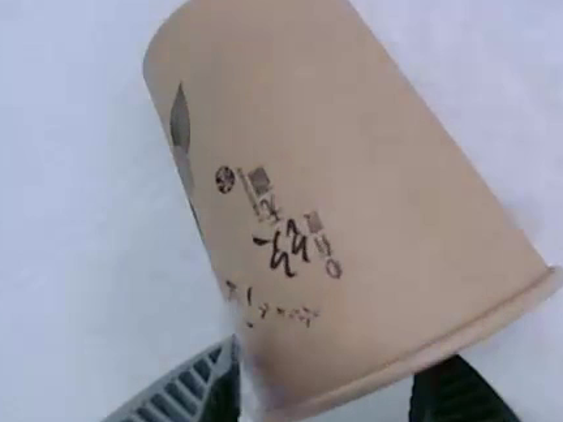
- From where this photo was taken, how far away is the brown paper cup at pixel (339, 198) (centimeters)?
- 11.6 cm
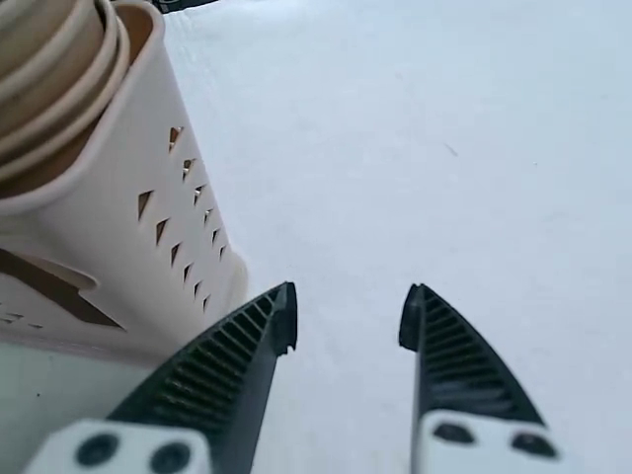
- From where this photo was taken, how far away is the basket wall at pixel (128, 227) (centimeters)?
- 12.8 cm
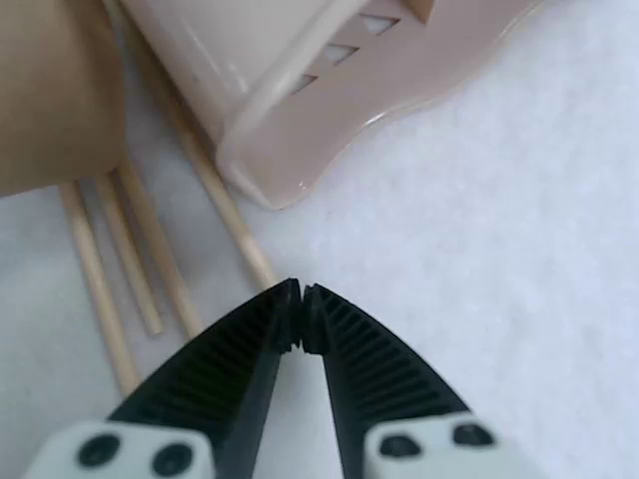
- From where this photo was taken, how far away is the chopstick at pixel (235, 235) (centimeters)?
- 13.9 cm
